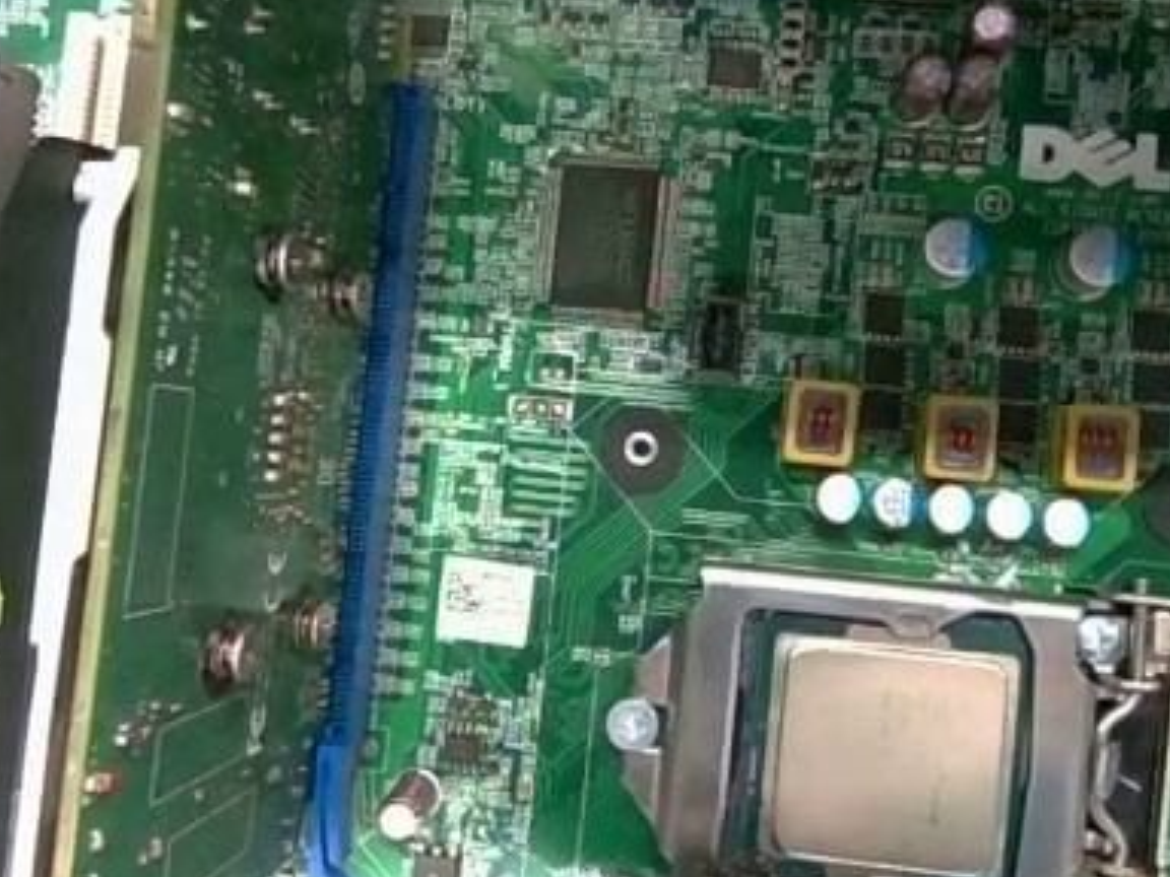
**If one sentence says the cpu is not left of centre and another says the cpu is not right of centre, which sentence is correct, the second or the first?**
The first

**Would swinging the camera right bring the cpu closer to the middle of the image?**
Yes

